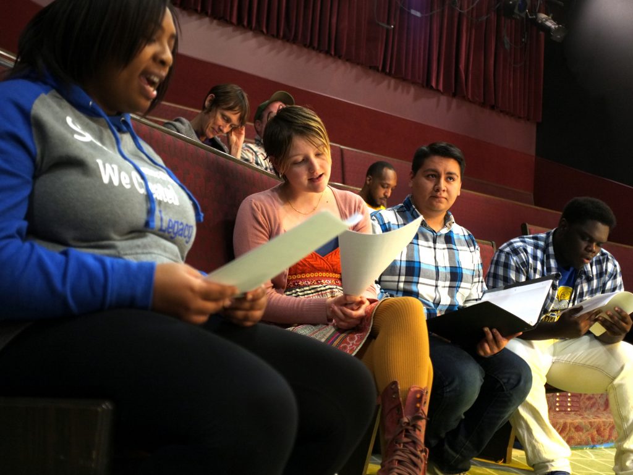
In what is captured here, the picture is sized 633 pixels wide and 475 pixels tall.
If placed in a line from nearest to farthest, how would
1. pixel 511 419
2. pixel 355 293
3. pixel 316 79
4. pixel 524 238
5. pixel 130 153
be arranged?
pixel 130 153 < pixel 355 293 < pixel 511 419 < pixel 524 238 < pixel 316 79

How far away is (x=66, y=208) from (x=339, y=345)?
0.57m

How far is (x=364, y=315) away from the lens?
3.55ft

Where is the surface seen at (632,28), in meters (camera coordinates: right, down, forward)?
(1.97, -1.30, 4.05)

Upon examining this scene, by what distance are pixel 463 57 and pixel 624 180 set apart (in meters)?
1.33

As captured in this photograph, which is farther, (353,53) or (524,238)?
(353,53)

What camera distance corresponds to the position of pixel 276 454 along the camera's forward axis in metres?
0.57

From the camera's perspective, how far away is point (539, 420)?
61.3 inches

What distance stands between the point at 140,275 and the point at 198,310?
0.06 m

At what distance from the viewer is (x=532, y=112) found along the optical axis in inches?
186

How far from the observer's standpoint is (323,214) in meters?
0.54

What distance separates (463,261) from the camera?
1595 millimetres

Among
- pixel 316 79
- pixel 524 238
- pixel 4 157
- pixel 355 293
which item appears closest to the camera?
pixel 4 157

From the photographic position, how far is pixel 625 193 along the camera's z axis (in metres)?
3.95

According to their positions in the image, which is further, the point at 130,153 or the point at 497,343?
the point at 497,343

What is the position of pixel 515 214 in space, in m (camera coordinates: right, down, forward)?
(1.09, -0.13, 3.55)

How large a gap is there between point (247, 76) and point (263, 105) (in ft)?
4.38

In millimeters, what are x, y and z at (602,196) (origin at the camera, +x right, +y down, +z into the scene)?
(1796, -260, 4078)

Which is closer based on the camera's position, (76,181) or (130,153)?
(76,181)

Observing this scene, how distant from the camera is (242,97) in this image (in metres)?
2.00

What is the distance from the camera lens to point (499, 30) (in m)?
4.63

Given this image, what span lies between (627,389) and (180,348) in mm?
1476

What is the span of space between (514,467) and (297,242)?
1.39 metres
